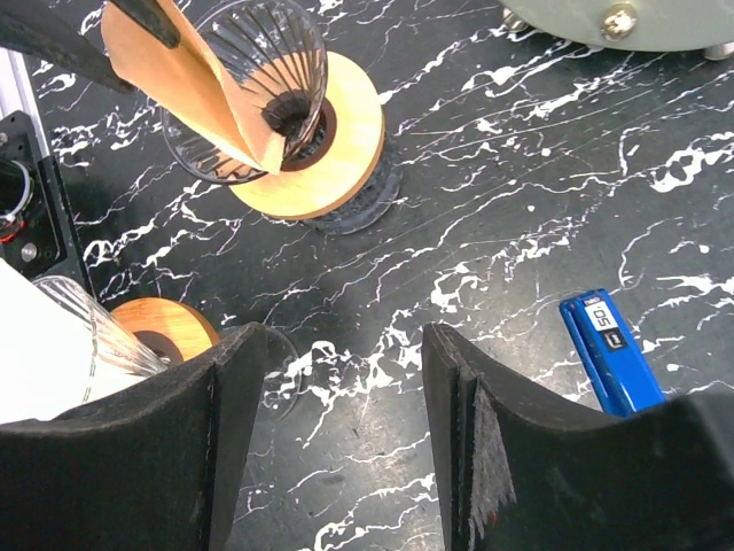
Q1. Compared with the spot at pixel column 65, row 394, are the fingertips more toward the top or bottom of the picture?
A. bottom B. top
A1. B

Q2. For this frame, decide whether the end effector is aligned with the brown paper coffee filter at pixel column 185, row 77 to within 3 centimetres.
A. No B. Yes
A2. A

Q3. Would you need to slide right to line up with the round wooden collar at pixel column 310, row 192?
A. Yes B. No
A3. B

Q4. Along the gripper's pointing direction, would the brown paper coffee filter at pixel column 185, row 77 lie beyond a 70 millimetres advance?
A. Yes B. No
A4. A

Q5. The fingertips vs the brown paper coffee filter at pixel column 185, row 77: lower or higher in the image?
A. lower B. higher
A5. A

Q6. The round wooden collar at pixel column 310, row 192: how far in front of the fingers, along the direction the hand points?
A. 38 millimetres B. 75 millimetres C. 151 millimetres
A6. C

